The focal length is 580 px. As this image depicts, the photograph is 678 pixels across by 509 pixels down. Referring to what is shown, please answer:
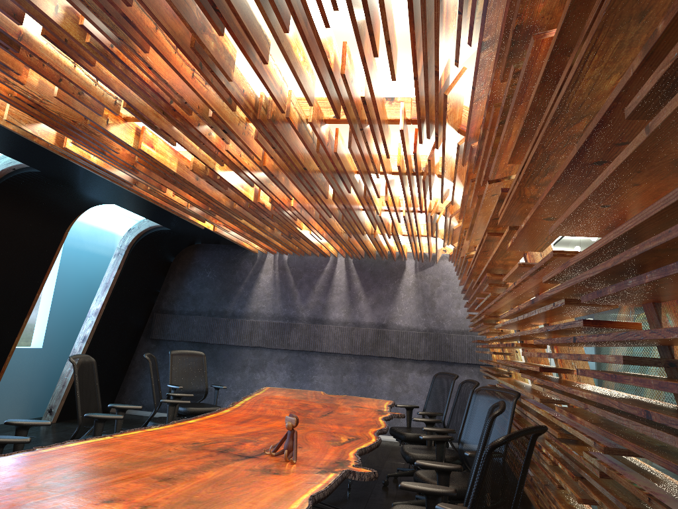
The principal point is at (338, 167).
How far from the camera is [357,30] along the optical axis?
9.09 ft

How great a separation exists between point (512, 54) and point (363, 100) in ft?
4.43

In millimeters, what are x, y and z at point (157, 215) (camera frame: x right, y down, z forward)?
(-2619, 697, 8369)

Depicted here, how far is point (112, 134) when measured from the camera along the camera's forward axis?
15.0 feet

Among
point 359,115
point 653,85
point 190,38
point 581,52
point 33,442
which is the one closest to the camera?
point 653,85

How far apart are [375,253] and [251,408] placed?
16.0ft

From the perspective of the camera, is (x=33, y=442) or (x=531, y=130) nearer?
(x=531, y=130)

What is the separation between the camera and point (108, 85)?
11.9 feet

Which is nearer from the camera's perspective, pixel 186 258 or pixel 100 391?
pixel 100 391

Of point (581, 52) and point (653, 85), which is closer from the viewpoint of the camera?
point (653, 85)

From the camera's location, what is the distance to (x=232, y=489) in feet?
8.60

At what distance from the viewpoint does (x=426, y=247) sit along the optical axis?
1026 centimetres

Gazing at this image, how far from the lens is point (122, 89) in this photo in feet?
12.4

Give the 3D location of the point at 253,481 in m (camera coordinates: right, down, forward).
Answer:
(-0.41, 1.51, 2.79)

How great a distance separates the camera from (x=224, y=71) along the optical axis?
3310mm

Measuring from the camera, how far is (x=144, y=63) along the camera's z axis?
3277 millimetres

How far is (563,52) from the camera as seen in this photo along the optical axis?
67.4 inches

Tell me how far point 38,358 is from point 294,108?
7511mm

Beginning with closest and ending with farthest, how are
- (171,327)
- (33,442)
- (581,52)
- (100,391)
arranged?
(581,52) < (33,442) < (100,391) < (171,327)

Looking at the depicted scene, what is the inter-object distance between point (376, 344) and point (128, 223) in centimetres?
552

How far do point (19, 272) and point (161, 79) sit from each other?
5.05 metres

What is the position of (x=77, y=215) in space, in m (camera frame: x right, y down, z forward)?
(-3.52, 0.65, 7.83)

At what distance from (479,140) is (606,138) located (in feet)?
6.21
